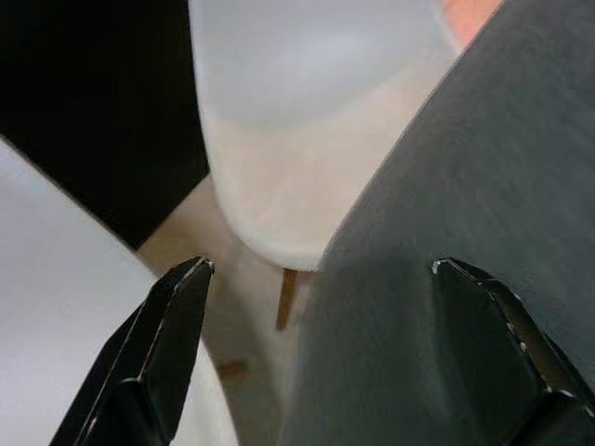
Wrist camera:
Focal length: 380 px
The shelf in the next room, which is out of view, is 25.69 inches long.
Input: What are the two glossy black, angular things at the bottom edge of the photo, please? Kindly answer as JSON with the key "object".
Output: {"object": "gripper fingers"}
Input: How far back from the lens is the point @ (465, 186) in centimetres? A rough figure will do.
Output: 12 centimeters.
Input: At what distance from the camera does point (425, 409) appear in centimetres? A rough figure will do.
Output: 11 centimeters.
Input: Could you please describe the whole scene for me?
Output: Two black gripper fingers reach in from the bottom of the view, one on the left and one on the right. A large dark grey surface with a rounded edge fills the right side, while a smooth white surface takes up the lower left. Between them is a pale, rounded object that looks like a chair seat with a wooden leg, above a light floor, and there is a very dark area at the upper left.
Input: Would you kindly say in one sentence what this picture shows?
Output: It shows a gripper's view down past smooth white and dark grey surfaces towards a light-coloured floor.
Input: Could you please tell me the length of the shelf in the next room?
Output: 25.69 inches
